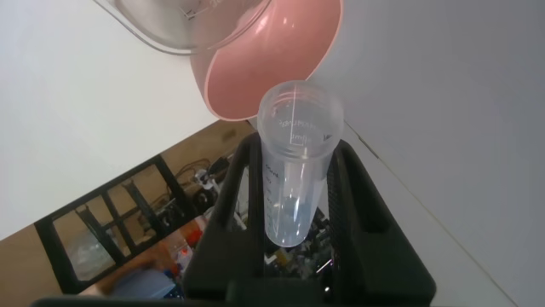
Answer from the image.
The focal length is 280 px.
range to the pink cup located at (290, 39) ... 0.299 metres
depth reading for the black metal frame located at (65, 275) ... 0.709 metres
